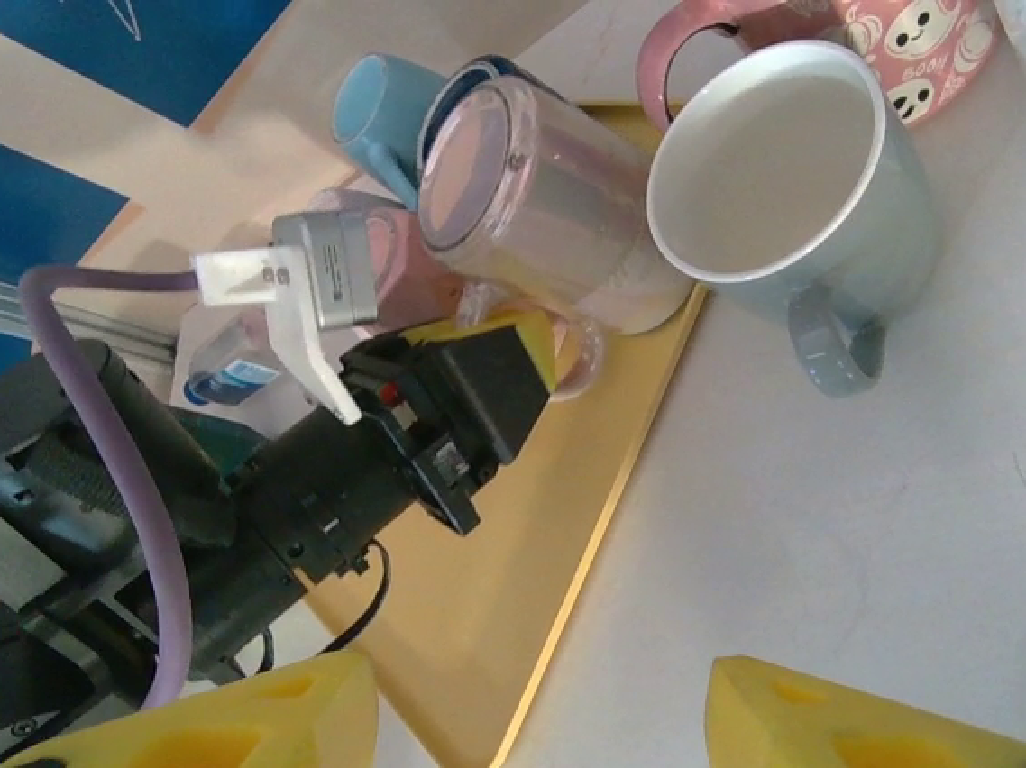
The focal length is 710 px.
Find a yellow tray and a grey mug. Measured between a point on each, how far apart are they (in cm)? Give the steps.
Yellow tray: at (568, 594), depth: about 35.6 cm
Grey mug: at (790, 197), depth: about 22.8 cm
Gap across the image: about 17.0 cm
Depth gap = 35.6 - 22.8 = 12.8 cm
Total distance = sqrt(gap across the image^2 + depth gap^2) = sqrt(17.0^2 + 12.8^2) = 21.3 cm
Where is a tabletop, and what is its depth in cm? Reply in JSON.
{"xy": [897, 503], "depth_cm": 27.0}
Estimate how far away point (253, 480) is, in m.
0.26
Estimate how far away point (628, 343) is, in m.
0.37
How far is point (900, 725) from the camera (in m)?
0.07
